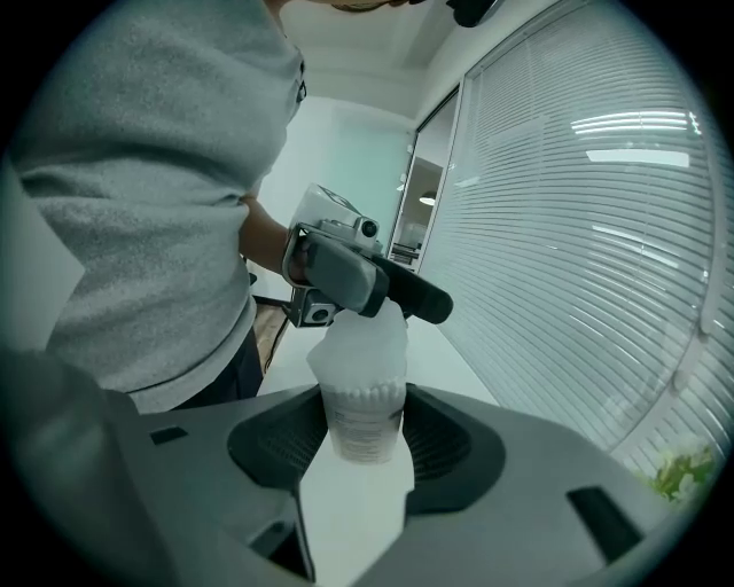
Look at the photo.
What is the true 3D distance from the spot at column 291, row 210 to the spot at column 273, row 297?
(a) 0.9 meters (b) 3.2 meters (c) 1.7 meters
a
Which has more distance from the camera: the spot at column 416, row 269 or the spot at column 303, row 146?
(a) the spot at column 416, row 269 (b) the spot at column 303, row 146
b
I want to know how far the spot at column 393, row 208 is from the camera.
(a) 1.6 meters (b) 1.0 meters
a
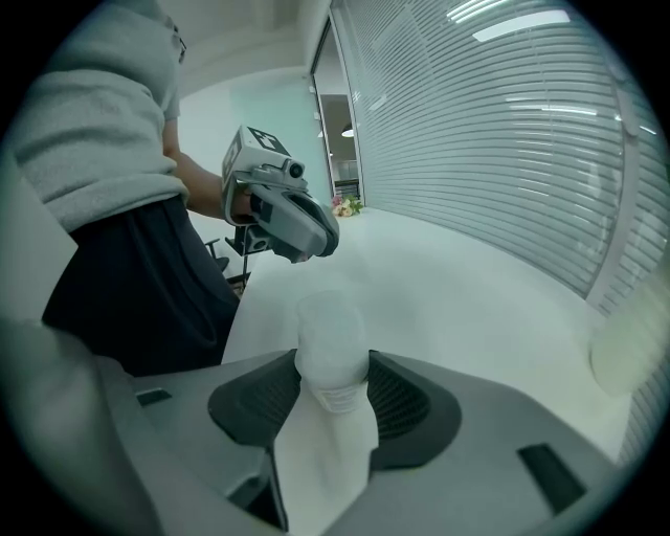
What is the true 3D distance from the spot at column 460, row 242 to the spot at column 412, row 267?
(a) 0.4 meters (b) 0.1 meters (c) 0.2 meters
c
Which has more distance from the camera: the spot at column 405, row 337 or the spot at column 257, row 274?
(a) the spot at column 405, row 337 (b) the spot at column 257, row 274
b
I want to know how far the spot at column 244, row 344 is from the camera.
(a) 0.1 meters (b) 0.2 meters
b
